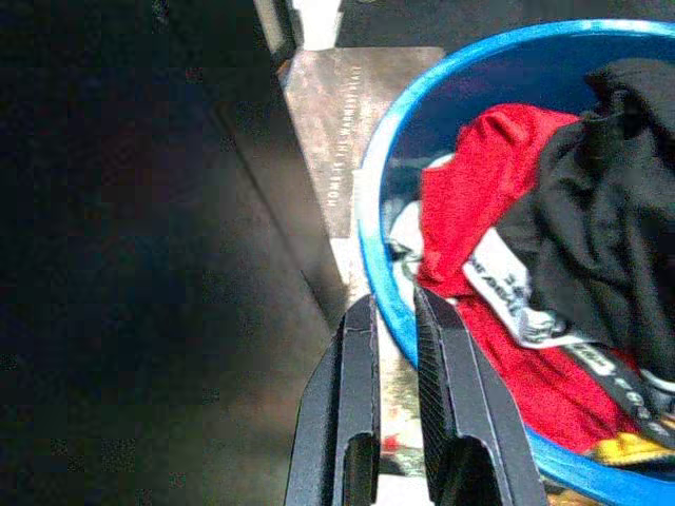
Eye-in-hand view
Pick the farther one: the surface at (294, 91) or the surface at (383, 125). Probably the surface at (294, 91).
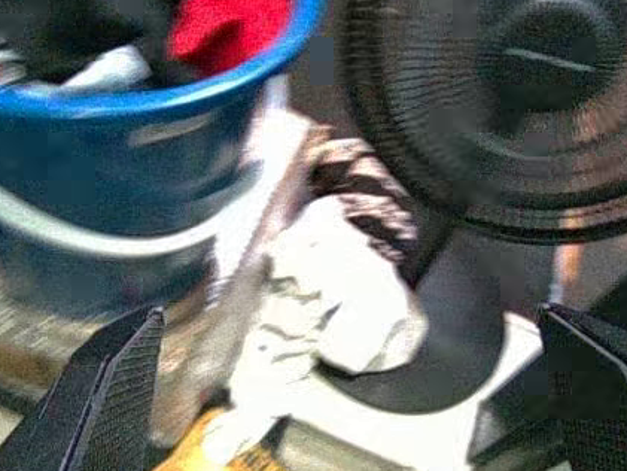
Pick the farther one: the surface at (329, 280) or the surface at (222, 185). Probably the surface at (329, 280).
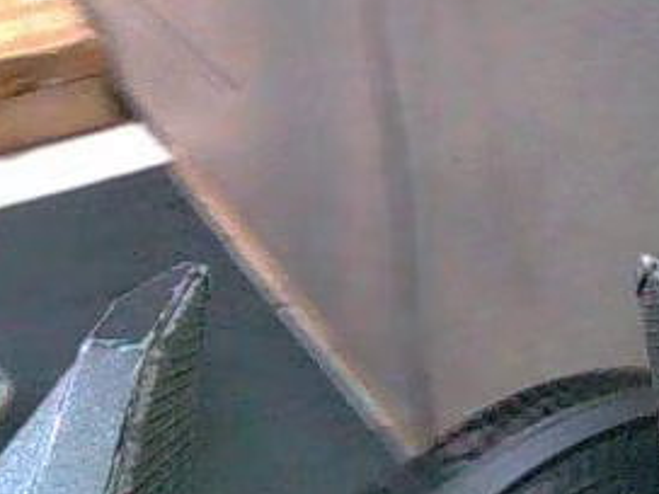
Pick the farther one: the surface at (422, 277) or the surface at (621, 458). Probably the surface at (422, 277).
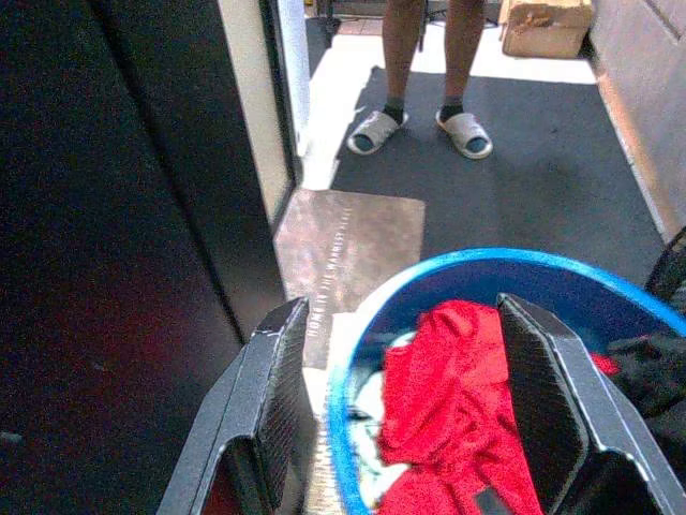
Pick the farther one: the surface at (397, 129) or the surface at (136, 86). Probably the surface at (397, 129).
